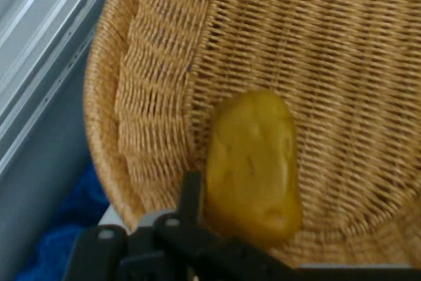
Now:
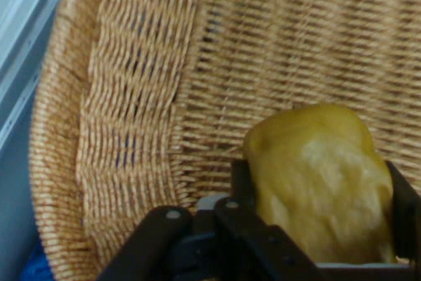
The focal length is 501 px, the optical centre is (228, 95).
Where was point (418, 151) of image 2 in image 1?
[372, 114]
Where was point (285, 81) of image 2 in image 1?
[274, 59]
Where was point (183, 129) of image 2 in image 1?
[194, 91]
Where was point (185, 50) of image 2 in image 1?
[199, 32]
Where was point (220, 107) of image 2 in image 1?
[224, 76]
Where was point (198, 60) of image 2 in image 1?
[208, 40]
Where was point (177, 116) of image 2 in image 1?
[190, 81]
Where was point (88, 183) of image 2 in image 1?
[122, 116]
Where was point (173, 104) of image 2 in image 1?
[187, 72]
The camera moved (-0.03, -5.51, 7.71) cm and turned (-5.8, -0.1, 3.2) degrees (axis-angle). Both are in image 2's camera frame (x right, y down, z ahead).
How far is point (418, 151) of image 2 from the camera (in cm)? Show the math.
In image 1: (372, 114)
Lens distortion: small
Without the rotation = (372, 114) rotated by (5.8, 0.1, -3.2) degrees = (373, 55)
Shift in y = 55 - 151 = -96 px
Pixels from centre = 55 - 95 = -40 px
Depth = (focal length * move down - pixels from centre * move ahead) / shift = (501 * (-5.51) - (-40) * 7.71) / (-96) = (-2760.51 - (-308.4)) / (-96) = -2452.11 / (-96) = 25.5 cm
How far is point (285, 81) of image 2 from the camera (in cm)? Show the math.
In image 1: (274, 59)
Lens distortion: small
Without the rotation = (274, 59) rotated by (5.8, 0.1, -3.2) degrees = (272, 5)
Shift in y = 5 - 81 = -76 px
Pixels from centre = 5 - 95 = -90 px
Depth = (focal length * move down - pixels from centre * move ahead) / shift = (501 * (-5.51) - (-90) * 7.71) / (-76) = (-2760.51 - (-693.9)) / (-76) = -2066.61 / (-76) = 27.2 cm
